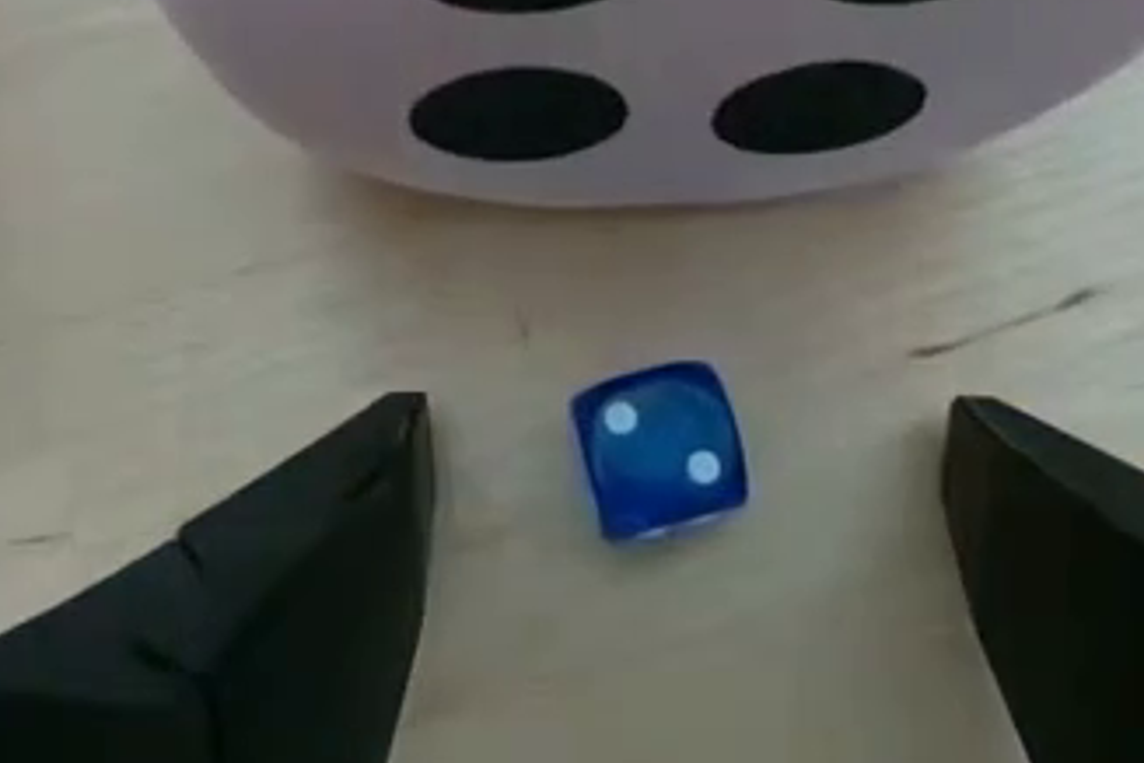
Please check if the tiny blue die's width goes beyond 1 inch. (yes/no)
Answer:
No.
